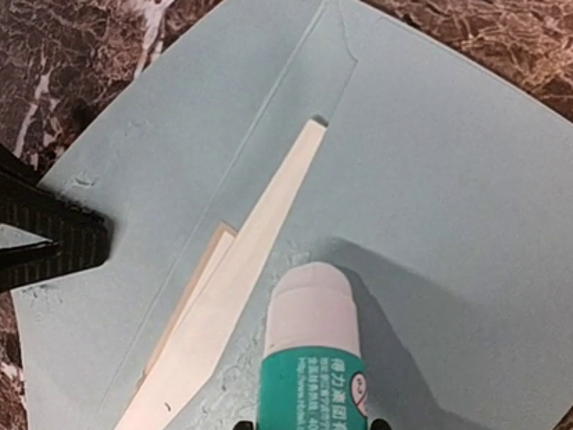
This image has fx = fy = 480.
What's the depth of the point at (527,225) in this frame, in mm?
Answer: 100 mm
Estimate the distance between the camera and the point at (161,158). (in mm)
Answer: 138 mm
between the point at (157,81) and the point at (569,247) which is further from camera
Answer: the point at (157,81)
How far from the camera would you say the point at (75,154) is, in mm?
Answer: 137 mm
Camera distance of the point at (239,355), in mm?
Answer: 127 mm
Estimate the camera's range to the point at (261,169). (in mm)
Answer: 126 mm
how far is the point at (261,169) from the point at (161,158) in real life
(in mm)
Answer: 33 mm
